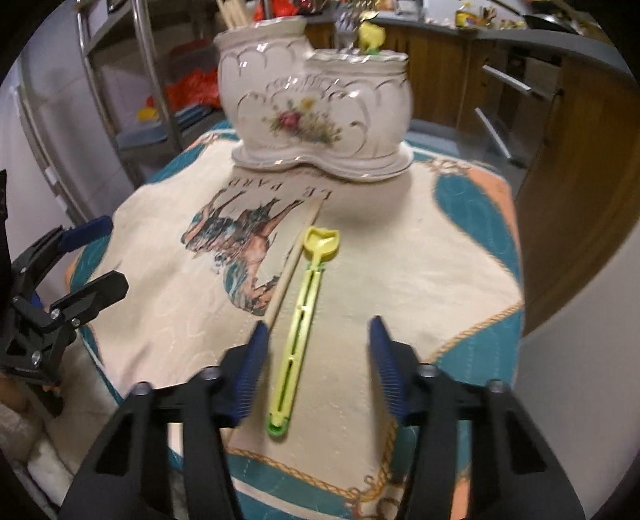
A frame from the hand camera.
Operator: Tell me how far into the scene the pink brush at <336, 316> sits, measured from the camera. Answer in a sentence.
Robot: This image doesn't seem to have a pink brush in it.
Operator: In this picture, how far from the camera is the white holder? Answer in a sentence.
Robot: The white holder sits about 15.4 cm away.
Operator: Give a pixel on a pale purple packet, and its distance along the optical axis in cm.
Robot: I don't see any pale purple packet in this image.
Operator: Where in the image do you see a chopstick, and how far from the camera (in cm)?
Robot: <294, 255>, 17.1 cm
